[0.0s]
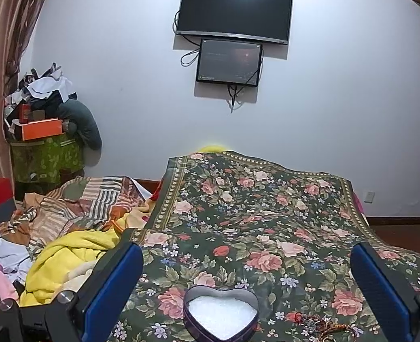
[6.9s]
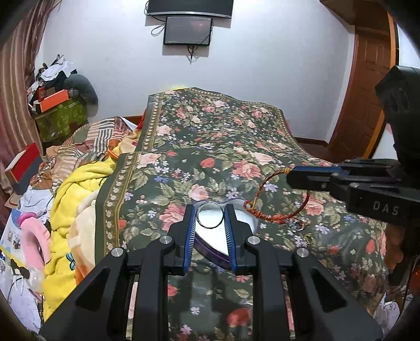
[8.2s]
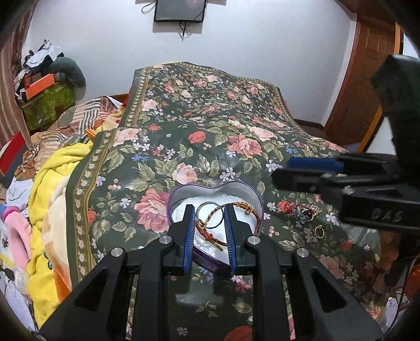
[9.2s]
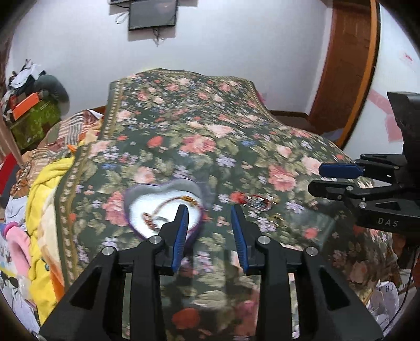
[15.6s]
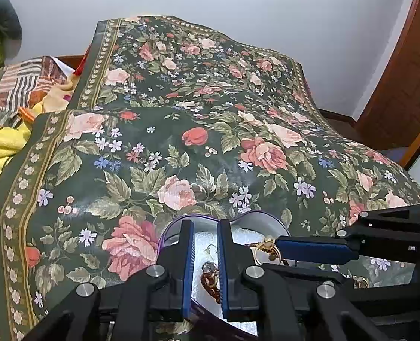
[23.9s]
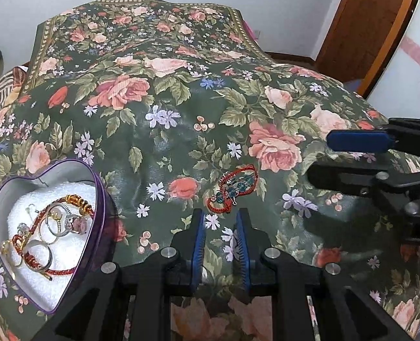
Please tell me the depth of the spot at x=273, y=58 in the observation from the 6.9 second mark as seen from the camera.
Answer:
The z-distance from the camera to the spot at x=273, y=58 in the observation from the 6.9 second mark is 1.25 m.
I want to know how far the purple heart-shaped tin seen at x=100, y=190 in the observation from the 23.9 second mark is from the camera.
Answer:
Seen from the camera, the purple heart-shaped tin seen at x=100, y=190 in the observation from the 23.9 second mark lies at a depth of 0.11 m.
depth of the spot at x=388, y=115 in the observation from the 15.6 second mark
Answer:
Along the camera's viewing axis, the spot at x=388, y=115 in the observation from the 15.6 second mark is 1.61 m out.
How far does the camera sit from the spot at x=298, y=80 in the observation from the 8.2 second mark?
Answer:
The spot at x=298, y=80 in the observation from the 8.2 second mark appears at a camera distance of 1.45 m.
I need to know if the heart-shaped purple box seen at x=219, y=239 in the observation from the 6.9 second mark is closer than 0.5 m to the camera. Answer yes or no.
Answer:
yes
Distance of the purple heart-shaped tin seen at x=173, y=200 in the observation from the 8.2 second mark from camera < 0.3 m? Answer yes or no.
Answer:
yes
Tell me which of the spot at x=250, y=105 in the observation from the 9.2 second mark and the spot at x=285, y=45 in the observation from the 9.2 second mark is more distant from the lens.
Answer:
Looking at the spot at x=250, y=105 in the observation from the 9.2 second mark and the spot at x=285, y=45 in the observation from the 9.2 second mark, the one further back is the spot at x=285, y=45 in the observation from the 9.2 second mark.
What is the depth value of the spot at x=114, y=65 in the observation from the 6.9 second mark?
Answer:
The depth of the spot at x=114, y=65 in the observation from the 6.9 second mark is 1.07 m.
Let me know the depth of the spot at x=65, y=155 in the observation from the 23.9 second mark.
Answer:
The spot at x=65, y=155 in the observation from the 23.9 second mark appears at a camera distance of 0.14 m.
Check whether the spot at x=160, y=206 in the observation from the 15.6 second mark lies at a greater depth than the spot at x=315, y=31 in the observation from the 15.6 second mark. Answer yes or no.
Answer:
no
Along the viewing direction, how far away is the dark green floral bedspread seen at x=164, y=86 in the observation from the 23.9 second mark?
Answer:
In camera coordinates, the dark green floral bedspread seen at x=164, y=86 in the observation from the 23.9 second mark has a depth of 0.18 m.
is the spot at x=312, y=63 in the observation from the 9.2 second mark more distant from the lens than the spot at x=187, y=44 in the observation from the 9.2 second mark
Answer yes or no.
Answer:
yes
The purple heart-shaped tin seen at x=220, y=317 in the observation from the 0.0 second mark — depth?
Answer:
The purple heart-shaped tin seen at x=220, y=317 in the observation from the 0.0 second mark sits 0.28 m from the camera.
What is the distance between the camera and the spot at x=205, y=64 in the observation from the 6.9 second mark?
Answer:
The photo places the spot at x=205, y=64 in the observation from the 6.9 second mark at a depth of 1.25 m.
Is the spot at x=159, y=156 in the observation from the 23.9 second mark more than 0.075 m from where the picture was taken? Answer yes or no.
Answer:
yes
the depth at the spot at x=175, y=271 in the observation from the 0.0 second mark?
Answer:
The range from the camera to the spot at x=175, y=271 in the observation from the 0.0 second mark is 0.39 m.
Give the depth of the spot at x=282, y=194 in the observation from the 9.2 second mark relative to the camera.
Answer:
The camera is separated from the spot at x=282, y=194 in the observation from the 9.2 second mark by 0.24 m.
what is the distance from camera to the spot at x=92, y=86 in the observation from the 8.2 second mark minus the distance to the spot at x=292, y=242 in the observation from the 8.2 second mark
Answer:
The additional distance from the camera to the spot at x=92, y=86 in the observation from the 8.2 second mark, beyond the spot at x=292, y=242 in the observation from the 8.2 second mark, is 0.92 m.
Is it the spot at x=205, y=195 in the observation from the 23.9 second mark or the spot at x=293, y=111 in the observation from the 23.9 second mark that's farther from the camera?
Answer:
Depth comparison of the spot at x=205, y=195 in the observation from the 23.9 second mark and the spot at x=293, y=111 in the observation from the 23.9 second mark: the farther is the spot at x=293, y=111 in the observation from the 23.9 second mark.
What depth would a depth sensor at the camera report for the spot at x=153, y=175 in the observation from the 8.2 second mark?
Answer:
The z-distance from the camera to the spot at x=153, y=175 in the observation from the 8.2 second mark is 0.21 m.
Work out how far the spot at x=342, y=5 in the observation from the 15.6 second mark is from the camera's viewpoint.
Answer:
Relative to the camera, the spot at x=342, y=5 in the observation from the 15.6 second mark sits at a depth of 1.20 m.
